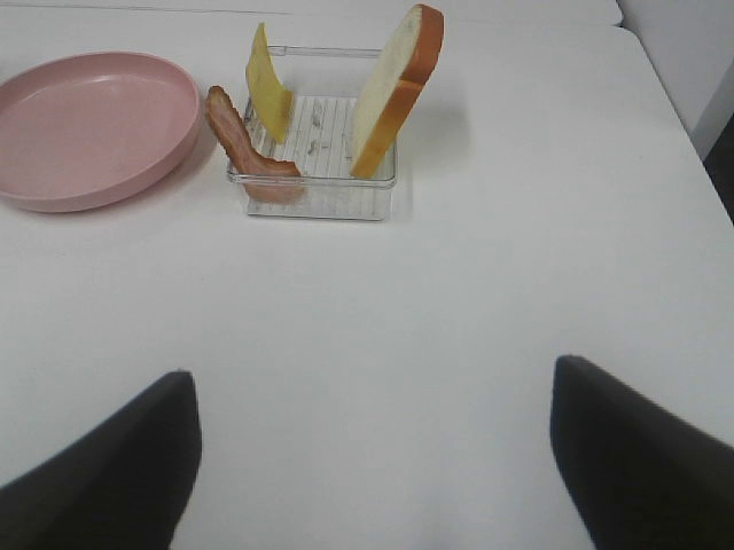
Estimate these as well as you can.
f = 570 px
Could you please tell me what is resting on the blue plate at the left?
The plate at the left is actually pink, and nothing is resting on it.
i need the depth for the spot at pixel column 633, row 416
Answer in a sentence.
Seen from the camera, the spot at pixel column 633, row 416 lies at a depth of 91 mm.
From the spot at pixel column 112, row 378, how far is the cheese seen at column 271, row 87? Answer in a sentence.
The direct distance between the spot at pixel column 112, row 378 and the cheese seen at column 271, row 87 works out to 298 mm.
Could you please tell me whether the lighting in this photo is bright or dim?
Bright and fairly even.
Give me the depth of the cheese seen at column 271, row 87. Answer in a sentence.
The image puts the cheese seen at column 271, row 87 at a depth of 541 mm.
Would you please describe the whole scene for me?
A white tabletop holds a pink plate at the left and a small wire rack or basket near the top. In the rack are a slice of bread, a thin yellow piece that looks like cheese, and a reddish-brown strip that looks like bacon. Dark gripper fingers show at the two bottom corners, and much of the table is empty.
